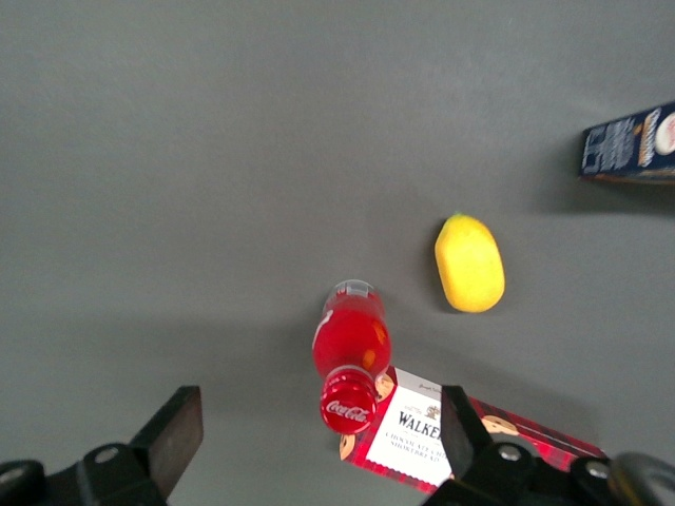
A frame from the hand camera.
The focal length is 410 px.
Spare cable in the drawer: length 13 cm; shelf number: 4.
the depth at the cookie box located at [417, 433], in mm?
about 341 millimeters
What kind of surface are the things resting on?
They are on a plain, smooth grey surface.
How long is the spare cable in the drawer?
The spare cable is 13 cm long.
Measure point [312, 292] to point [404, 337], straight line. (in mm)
about 96 millimeters
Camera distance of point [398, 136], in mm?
about 355 millimeters
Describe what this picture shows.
A red Coca-Cola bottle, a red Walkers box, a yellow fruit and a dark blue box are seen from above, with black gripper fingers at the bottom.
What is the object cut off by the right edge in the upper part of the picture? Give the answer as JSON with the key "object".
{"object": "dark blue box"}
